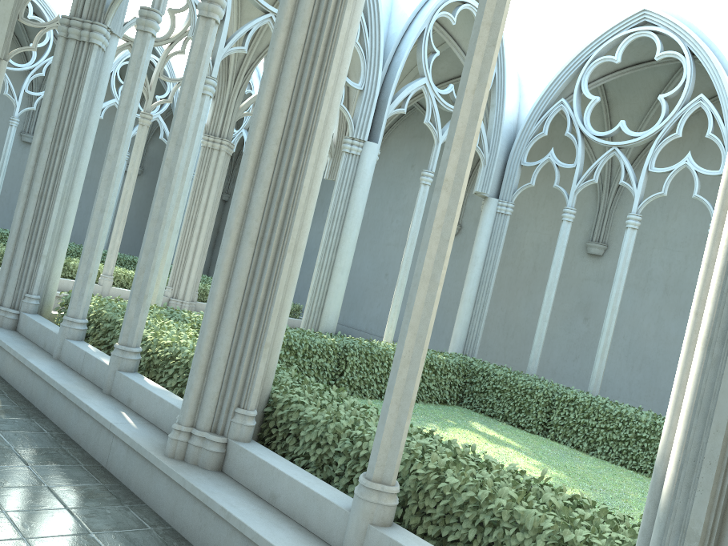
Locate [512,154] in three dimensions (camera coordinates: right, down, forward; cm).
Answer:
(297, -235, 1413)

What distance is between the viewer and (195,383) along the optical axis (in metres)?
4.95

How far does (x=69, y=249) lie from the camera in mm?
20615

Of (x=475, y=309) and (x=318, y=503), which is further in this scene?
(x=475, y=309)

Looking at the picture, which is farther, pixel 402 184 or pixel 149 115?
pixel 402 184

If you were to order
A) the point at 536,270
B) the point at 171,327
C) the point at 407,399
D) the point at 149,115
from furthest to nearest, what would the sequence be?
the point at 536,270, the point at 149,115, the point at 171,327, the point at 407,399

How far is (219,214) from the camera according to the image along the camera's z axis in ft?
97.4

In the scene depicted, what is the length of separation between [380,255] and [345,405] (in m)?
17.1

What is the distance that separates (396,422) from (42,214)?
613cm

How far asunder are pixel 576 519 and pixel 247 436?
2.27m

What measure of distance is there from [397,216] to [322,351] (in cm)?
1231

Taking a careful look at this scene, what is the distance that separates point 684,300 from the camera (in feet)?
50.6

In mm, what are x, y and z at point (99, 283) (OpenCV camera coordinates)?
(-5125, 210, 13838)

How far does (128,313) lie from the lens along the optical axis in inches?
249

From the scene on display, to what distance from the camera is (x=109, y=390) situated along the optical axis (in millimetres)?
6282

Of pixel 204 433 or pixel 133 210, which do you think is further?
pixel 133 210

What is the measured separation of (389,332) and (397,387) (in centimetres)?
889

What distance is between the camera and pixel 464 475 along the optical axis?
14.1 feet

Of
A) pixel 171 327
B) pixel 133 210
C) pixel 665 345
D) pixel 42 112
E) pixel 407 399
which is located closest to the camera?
pixel 407 399

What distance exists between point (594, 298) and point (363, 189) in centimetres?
807

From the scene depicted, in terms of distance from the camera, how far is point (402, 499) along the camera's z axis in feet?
14.2

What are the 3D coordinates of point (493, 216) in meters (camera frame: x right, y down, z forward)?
(2.58, -1.12, 14.09)

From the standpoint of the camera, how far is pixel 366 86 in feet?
37.5
